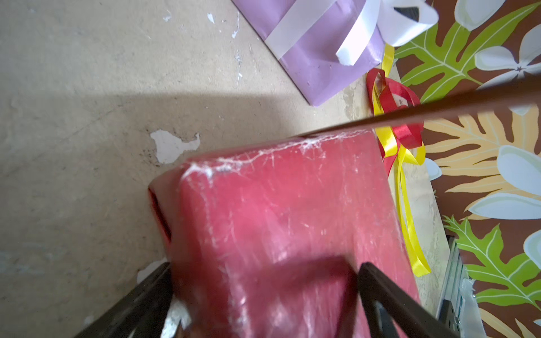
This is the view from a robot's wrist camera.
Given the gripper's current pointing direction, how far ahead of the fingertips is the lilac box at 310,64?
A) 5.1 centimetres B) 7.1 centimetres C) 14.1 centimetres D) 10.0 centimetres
C)
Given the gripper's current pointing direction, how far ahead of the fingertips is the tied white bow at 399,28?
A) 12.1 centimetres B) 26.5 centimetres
A)
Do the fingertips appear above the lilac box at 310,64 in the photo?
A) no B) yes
A)
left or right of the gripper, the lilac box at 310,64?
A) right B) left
A)
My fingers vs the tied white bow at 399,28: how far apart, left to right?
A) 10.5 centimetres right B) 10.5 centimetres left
A)
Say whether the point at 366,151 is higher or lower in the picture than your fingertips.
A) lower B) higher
B)
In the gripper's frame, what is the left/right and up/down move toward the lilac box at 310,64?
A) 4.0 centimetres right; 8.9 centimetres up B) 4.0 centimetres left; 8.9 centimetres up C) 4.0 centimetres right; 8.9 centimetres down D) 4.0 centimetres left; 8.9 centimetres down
A)
